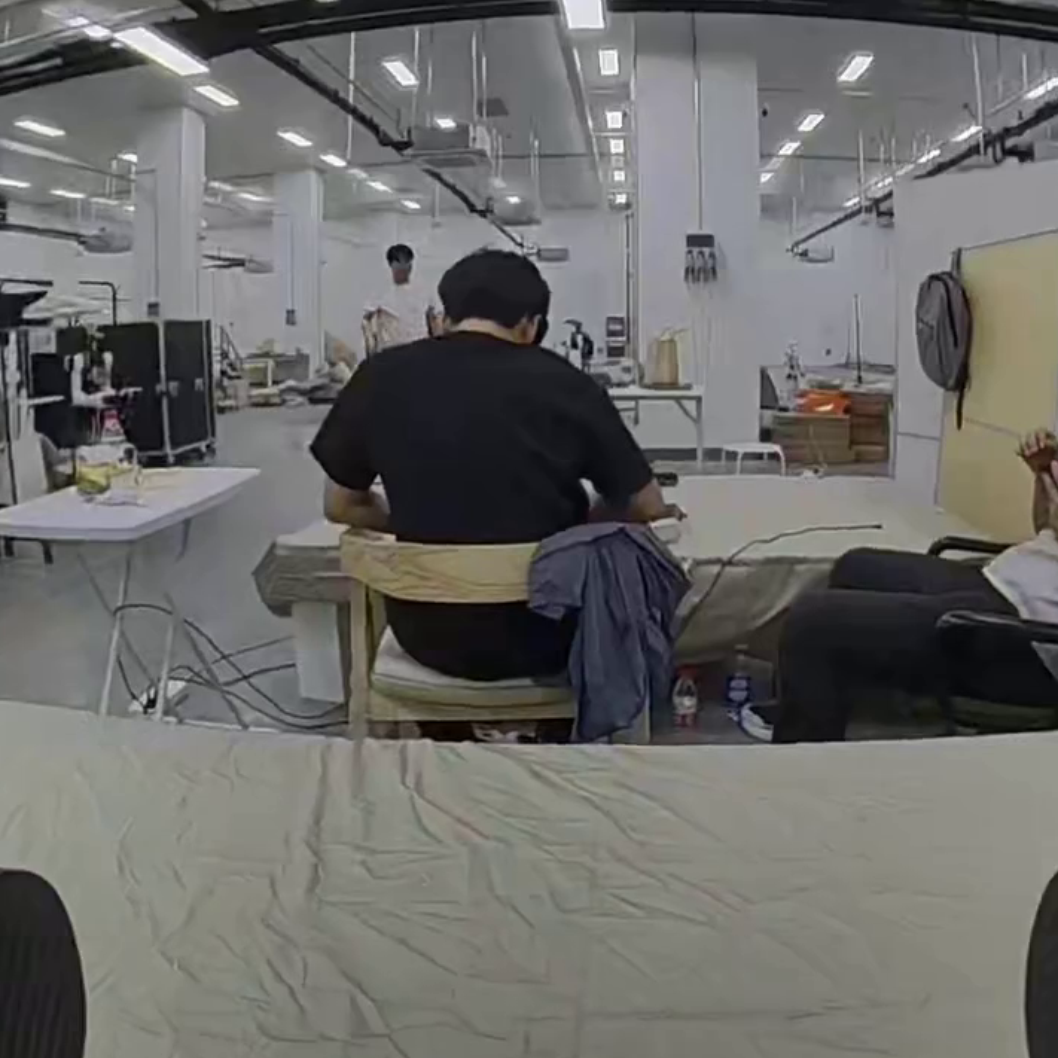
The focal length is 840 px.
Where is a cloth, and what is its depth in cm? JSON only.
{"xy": [600, 575], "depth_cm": 134.3}
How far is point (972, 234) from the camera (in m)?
3.200
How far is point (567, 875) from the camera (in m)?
0.816
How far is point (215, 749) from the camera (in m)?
1.070
